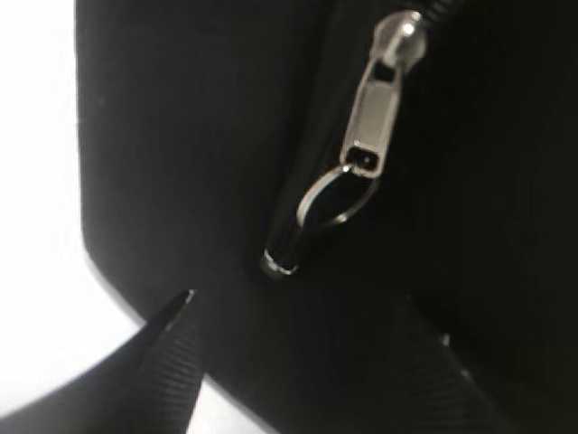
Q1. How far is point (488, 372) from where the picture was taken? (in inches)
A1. Approximately 3.2 inches.

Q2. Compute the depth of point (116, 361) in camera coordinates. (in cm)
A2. Approximately 8.3 centimetres.

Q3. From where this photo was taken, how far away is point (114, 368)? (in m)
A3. Approximately 0.080 metres.

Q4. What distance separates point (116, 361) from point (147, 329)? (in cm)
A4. Approximately 1.2 centimetres.

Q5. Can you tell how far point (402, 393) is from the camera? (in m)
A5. Approximately 0.110 metres.

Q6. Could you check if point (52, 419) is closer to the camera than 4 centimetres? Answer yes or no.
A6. No.

